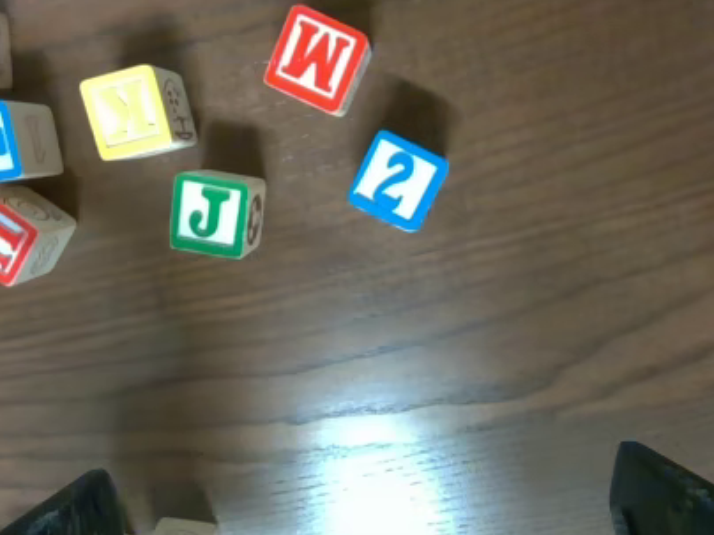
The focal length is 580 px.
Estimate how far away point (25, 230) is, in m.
0.232
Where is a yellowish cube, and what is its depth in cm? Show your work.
Position in the image: (135, 99)
Edge pixels: (91, 124), (187, 100)
Size in the image = √((187 − 91)² + (124 − 100)²) = 99 px
Real size ≈ 3.8 cm
Distance from the camera = focal length × real size ÷ size in the image = 580 × 3.8 ÷ 99 = 22.3 cm
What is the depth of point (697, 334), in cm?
24.8
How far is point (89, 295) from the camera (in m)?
0.269
